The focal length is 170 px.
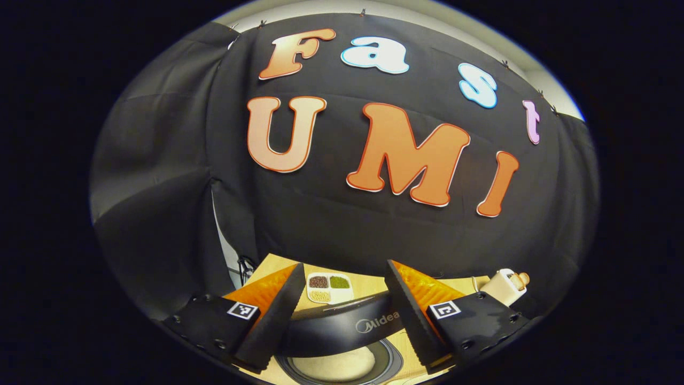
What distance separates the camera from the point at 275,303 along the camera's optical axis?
0.262ft

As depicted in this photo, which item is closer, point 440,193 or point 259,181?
point 440,193

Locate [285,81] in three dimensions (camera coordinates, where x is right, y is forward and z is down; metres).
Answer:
(-0.199, 0.443, -0.448)

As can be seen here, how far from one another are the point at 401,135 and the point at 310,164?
307mm

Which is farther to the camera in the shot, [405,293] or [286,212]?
[286,212]

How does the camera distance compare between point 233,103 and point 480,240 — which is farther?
point 480,240

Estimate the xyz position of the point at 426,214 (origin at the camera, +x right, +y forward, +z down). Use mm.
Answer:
(293, 543, 77)

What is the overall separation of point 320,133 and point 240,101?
0.40m

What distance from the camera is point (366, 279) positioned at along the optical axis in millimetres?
576

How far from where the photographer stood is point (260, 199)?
0.66 meters

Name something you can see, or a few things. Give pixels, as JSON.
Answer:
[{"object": "rice cooker", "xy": [342, 332]}]

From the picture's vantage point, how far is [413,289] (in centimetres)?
9.5

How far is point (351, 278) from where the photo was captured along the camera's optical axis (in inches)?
22.40

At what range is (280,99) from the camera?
471 mm

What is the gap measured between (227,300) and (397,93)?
613mm

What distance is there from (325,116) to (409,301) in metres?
0.54

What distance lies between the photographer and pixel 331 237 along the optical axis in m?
0.63

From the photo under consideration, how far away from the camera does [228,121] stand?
0.52 metres
